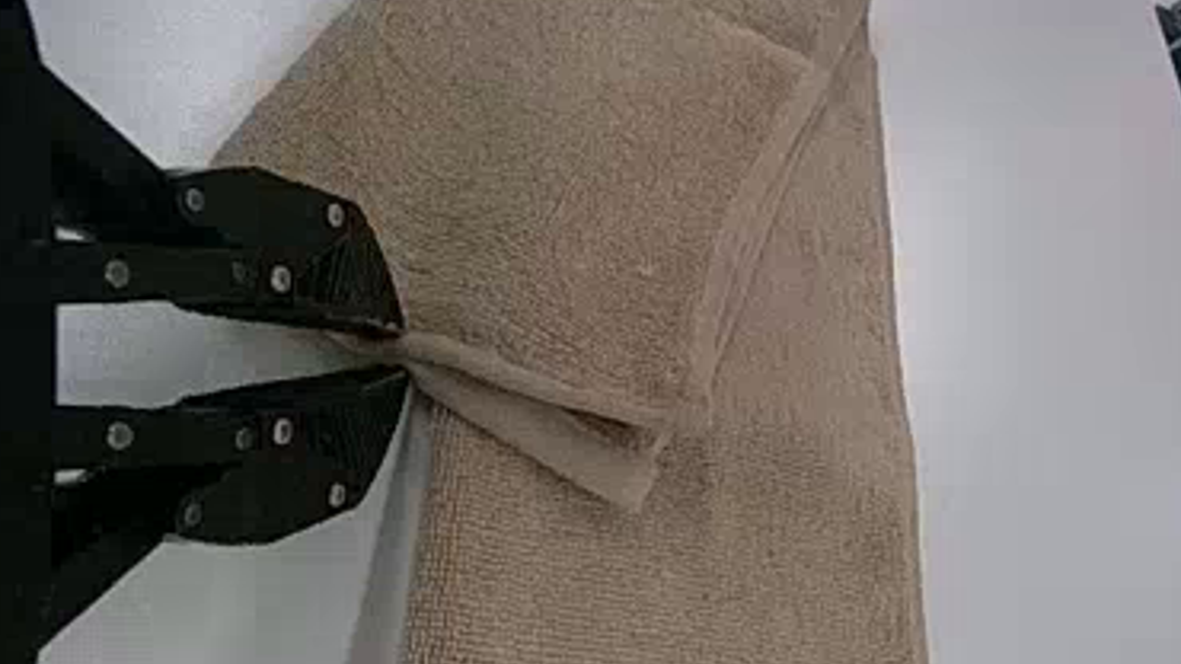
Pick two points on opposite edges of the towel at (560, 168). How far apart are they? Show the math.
True size: about 16.5 cm
Edges: (298, 66), (759, 245)
Apparent size = sqrt((759 - 298)^2 + (245 - 66)^2) = 495 px
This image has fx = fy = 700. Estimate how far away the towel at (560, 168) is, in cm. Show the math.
Distance = focal length * true size / apparent size = 700 * 16.5 / 495 = 23.3 cm
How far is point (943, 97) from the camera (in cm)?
36.2
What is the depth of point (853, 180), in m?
0.298
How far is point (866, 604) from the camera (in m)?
0.225
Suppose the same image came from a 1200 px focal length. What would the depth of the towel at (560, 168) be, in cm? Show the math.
Distance = focal length * true size / apparent size = 1200 * 16.5 / 495 = 40.0 cm
